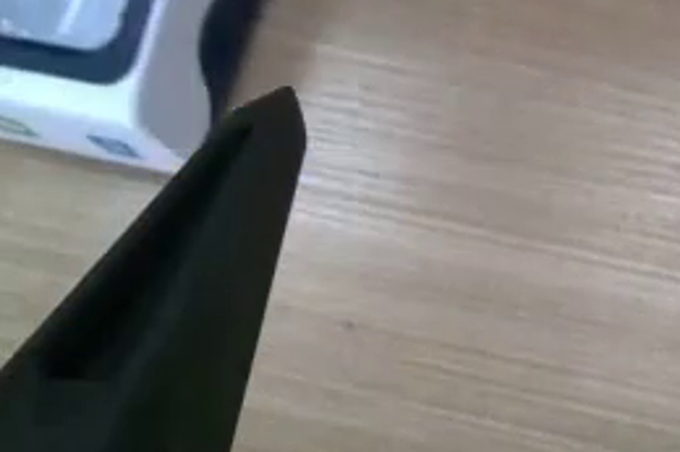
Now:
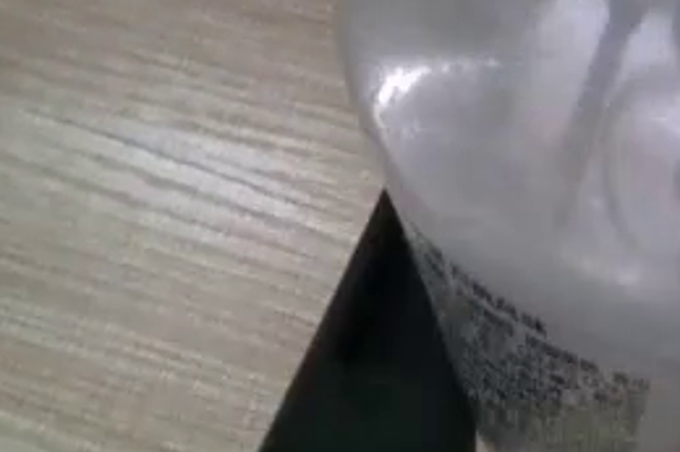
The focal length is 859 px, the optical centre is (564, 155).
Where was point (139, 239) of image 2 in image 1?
[508, 119]
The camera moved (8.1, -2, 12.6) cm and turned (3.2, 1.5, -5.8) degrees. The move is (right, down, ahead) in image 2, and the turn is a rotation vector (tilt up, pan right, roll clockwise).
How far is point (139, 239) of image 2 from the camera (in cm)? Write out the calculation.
Match in image 1: (508, 119)
Lens distortion: small
Without the rotation = (508, 119) rotated by (-3.2, -1.5, 5.8) degrees = (487, 160)
Parallax in x = 487 - 139 = 348 px
Pixels from centre = 487 - 564 = -77 px
Depth = (focal length * move right - pixels from centre * move ahead) / parallax = (859 * 8.1 - (-77) * 12.6) / 348 = (6957.9 - (-970.2)) / 348 = 7928.1 / 348 = 22.8 cm
